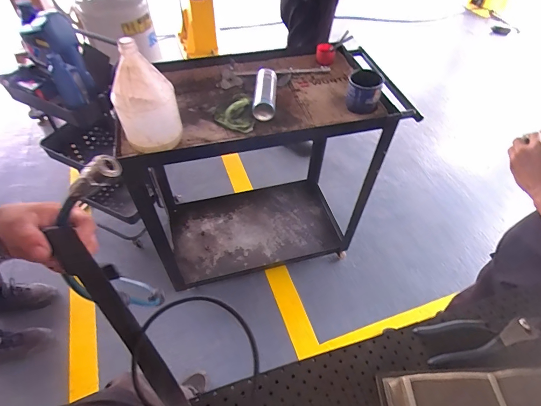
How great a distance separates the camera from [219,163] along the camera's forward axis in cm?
161.4

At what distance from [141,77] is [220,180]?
0.981m

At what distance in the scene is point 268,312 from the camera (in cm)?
149.6

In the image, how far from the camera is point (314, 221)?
1631mm

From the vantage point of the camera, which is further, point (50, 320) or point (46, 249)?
point (50, 320)

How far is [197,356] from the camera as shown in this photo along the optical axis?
1383 mm

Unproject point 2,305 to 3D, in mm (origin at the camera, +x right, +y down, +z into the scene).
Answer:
(-1118, 428, 1398)

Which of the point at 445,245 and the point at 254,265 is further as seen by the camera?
the point at 445,245

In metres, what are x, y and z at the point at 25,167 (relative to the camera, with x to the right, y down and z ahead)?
(-1.533, -0.223, 2.089)

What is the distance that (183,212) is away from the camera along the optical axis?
170.6 centimetres

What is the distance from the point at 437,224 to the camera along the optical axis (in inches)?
71.37

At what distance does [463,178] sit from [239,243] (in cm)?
138.3

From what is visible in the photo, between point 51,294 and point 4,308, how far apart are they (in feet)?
0.578

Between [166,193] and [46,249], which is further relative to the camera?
[166,193]

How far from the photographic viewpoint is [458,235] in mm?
1749

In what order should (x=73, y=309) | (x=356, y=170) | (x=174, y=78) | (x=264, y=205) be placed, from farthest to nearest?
(x=356, y=170) > (x=264, y=205) > (x=73, y=309) > (x=174, y=78)

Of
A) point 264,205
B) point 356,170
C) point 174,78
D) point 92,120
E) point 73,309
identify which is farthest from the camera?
point 356,170

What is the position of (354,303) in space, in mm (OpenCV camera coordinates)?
(392, 471, 1564)

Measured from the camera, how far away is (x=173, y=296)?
148.7cm

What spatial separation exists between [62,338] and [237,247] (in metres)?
0.804

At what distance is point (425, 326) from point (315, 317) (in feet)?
3.832

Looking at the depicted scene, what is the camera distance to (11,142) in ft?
7.141

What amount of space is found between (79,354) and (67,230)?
1280 mm
